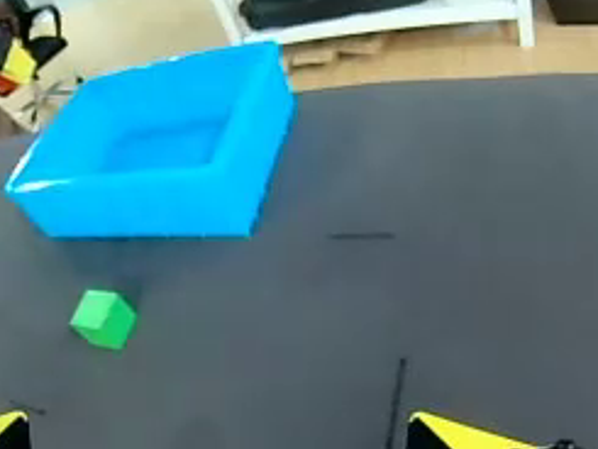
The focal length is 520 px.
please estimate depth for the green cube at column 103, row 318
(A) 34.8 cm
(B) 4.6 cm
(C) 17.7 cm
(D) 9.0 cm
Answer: (A) 34.8 cm
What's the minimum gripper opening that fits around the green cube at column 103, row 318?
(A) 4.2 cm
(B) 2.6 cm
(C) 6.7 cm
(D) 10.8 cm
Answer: (A) 4.2 cm
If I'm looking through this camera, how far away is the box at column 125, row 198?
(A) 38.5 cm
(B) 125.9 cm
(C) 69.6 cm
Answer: (A) 38.5 cm
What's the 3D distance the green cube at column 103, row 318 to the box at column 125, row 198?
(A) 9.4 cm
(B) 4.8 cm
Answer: (A) 9.4 cm
